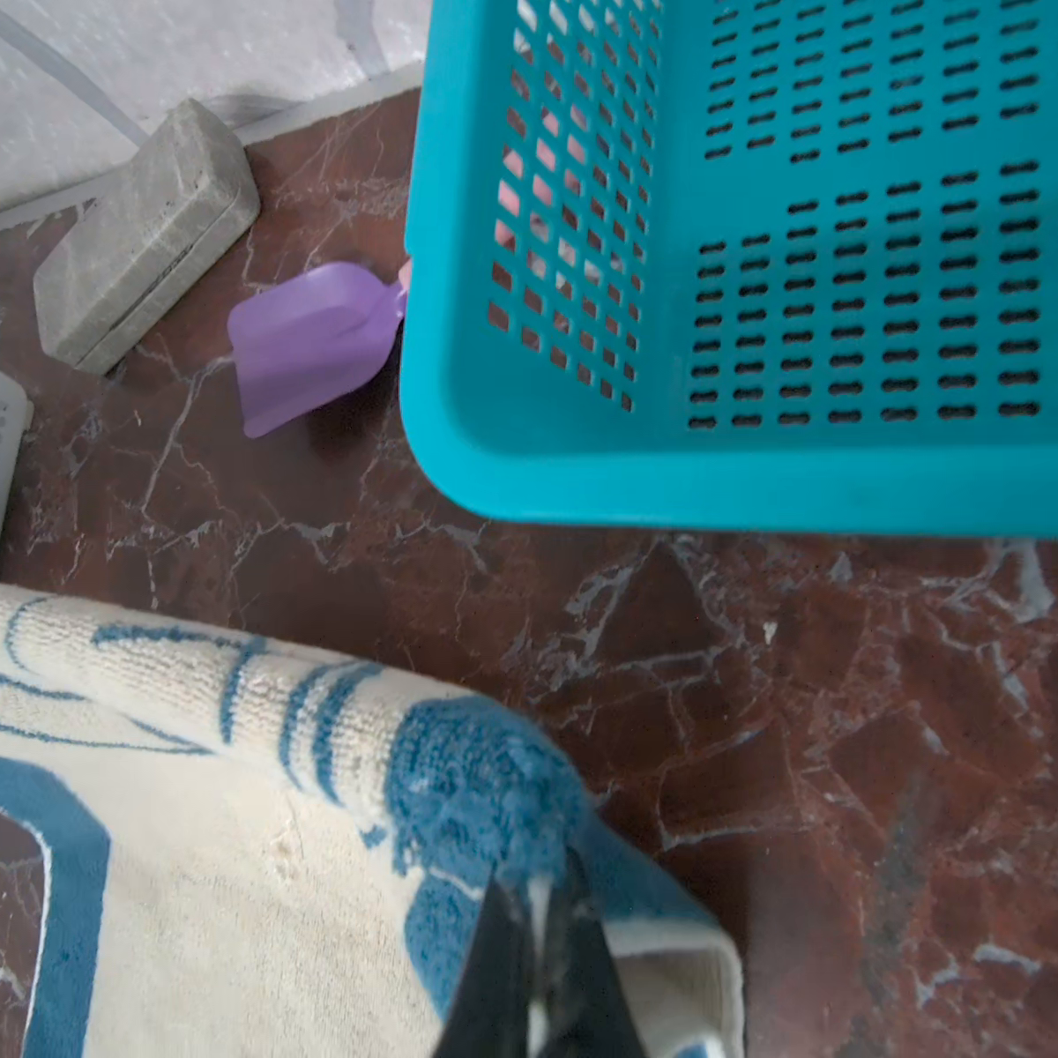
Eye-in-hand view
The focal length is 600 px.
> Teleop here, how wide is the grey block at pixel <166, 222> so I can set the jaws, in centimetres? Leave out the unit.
7.0
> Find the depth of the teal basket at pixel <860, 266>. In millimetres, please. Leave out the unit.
200
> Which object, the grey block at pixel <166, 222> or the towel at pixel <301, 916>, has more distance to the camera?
grey block
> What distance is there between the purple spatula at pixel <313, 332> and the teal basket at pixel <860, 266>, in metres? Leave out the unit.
0.233
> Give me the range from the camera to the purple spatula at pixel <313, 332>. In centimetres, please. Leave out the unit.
28.8
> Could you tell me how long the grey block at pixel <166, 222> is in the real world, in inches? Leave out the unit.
6.5
